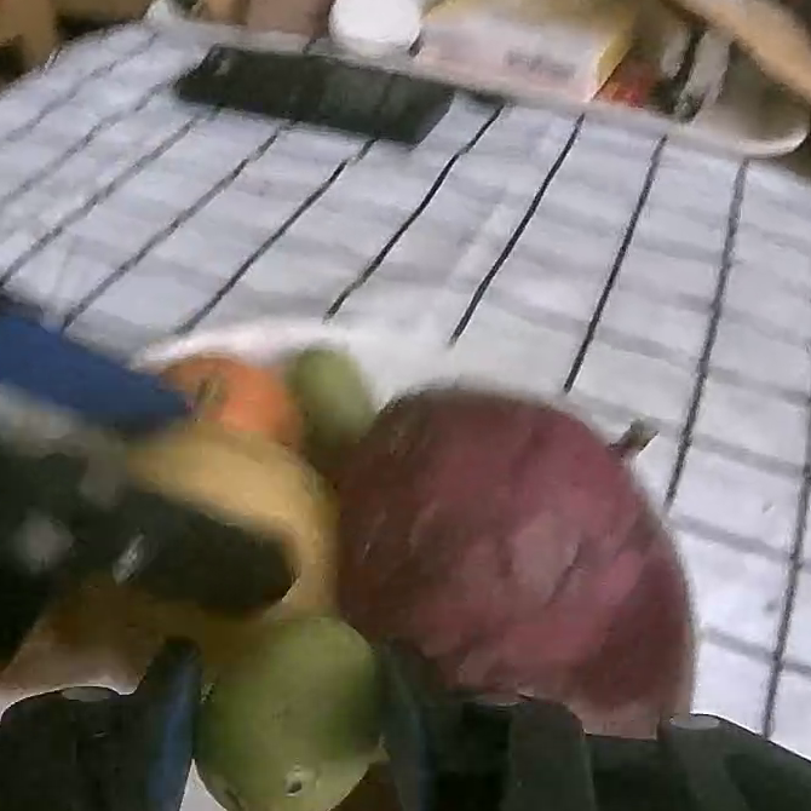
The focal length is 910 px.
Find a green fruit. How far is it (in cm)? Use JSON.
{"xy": [291, 720], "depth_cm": 12.5}
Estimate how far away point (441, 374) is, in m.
0.283
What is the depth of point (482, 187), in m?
0.414
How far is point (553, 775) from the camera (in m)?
0.079
